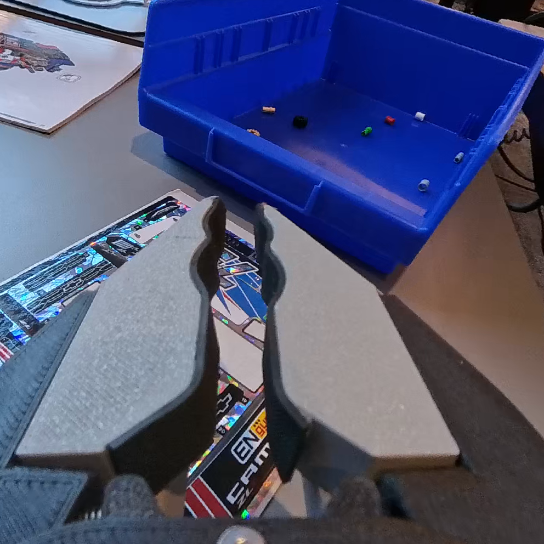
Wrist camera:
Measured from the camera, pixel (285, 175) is 25.6 centimeters away.
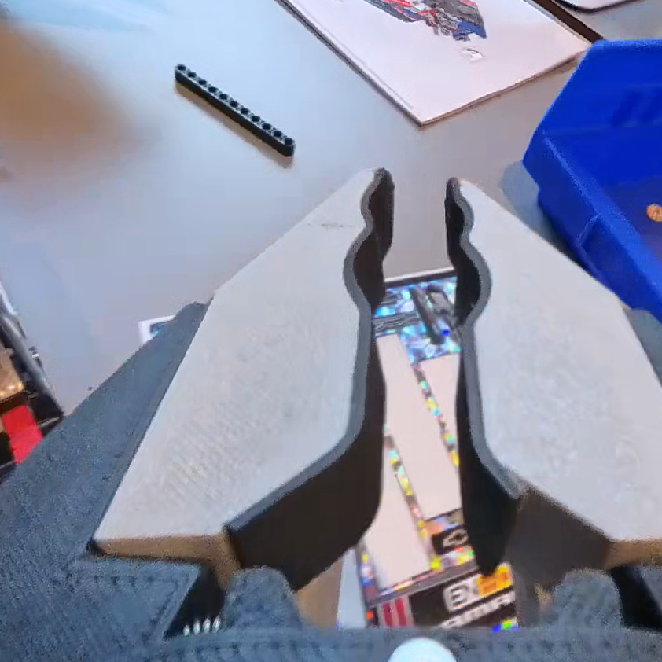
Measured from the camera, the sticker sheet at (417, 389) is 28.7 centimeters away.
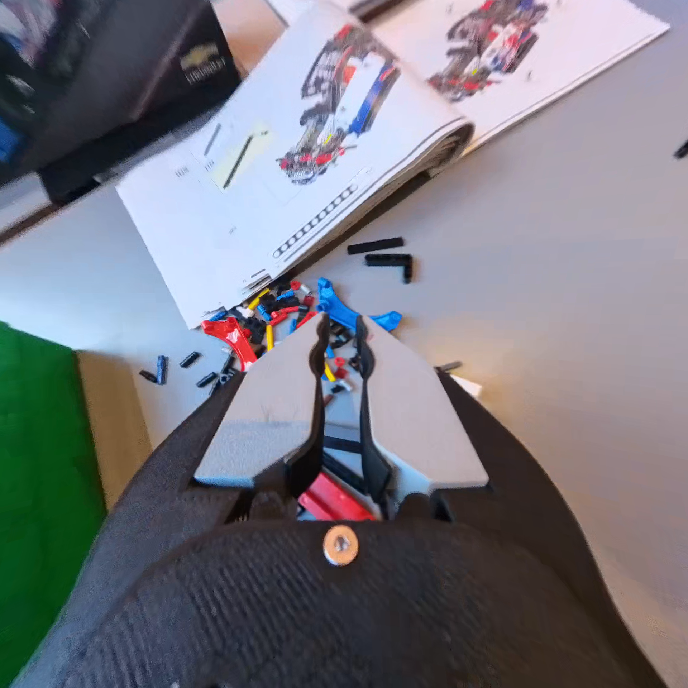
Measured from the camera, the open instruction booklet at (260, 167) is 26.1 centimeters away.
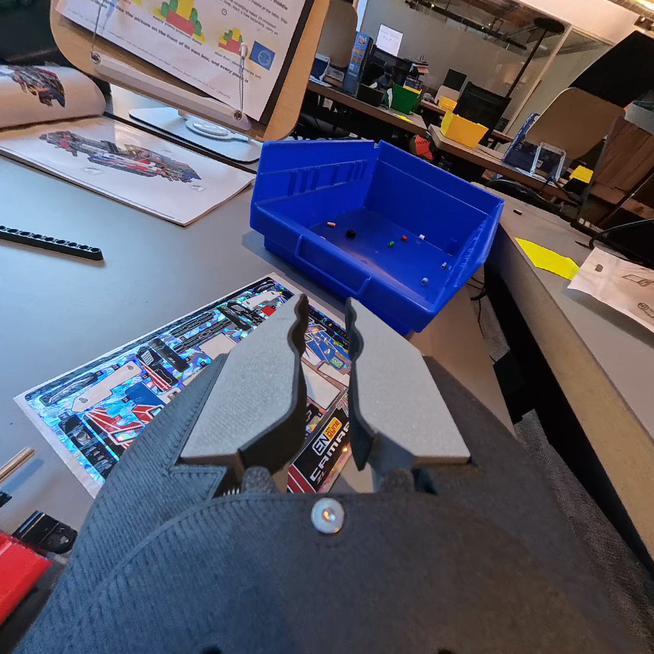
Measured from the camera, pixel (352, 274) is 24.7 centimeters away.
